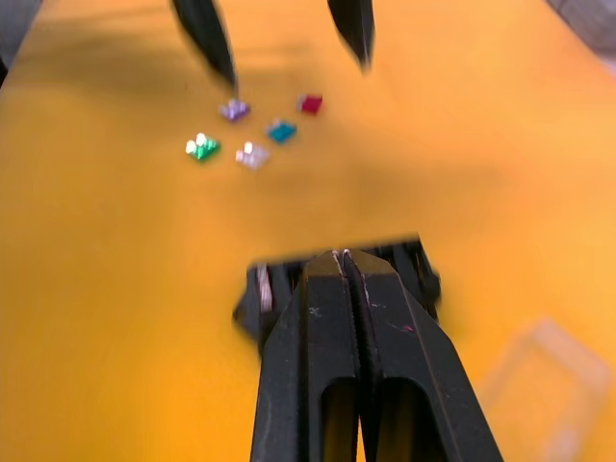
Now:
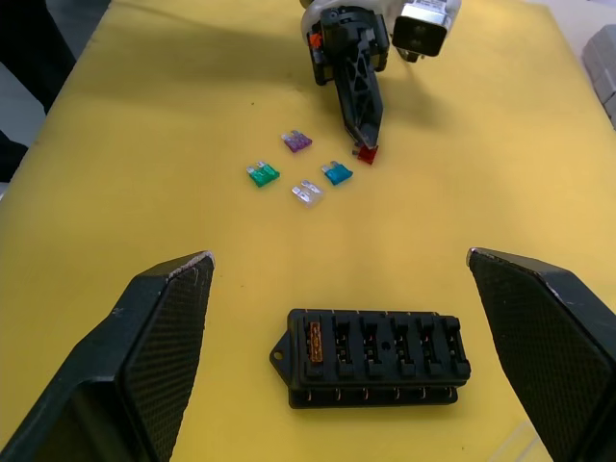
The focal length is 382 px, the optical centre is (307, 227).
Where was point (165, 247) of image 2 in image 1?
[111, 237]
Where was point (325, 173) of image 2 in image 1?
[268, 134]
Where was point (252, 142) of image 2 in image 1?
[189, 122]
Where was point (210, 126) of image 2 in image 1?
[144, 116]
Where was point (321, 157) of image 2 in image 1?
[262, 120]
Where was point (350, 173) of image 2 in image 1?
[294, 129]
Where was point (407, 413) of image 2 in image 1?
hidden
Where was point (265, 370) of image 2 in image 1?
[228, 333]
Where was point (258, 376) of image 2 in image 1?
[222, 341]
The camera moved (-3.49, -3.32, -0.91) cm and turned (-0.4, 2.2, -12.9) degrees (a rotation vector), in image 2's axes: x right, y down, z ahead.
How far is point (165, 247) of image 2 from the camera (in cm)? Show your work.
In image 1: (111, 237)
Lens distortion: small
With the camera's turn undone = (111, 237) rotated by (0.4, -2.2, 12.9) degrees = (95, 188)
Shift in x = 95 - 165 = -70 px
Pixels from centre = 95 - 307 = -212 px
Depth = (focal length * move right - pixels from centre * move ahead) / shift = (382 * (-3.49) - (-212) * (-0.91)) / (-70) = (-1333.18 - 192.92) / (-70) = -1526.1 / (-70) = 21.8 cm
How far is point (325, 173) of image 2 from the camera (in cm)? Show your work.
In image 1: (268, 134)
Lens distortion: small
With the camera's turn undone = (268, 134) rotated by (0.4, -2.2, 12.9) degrees = (275, 123)
Shift in x = 275 - 325 = -50 px
Pixels from centre = 275 - 307 = -32 px
Depth = (focal length * move right - pixels from centre * move ahead) / shift = (382 * (-3.49) - (-32) * (-0.91)) / (-50) = (-1333.18 - 29.12) / (-50) = -1362.3 / (-50) = 27.2 cm
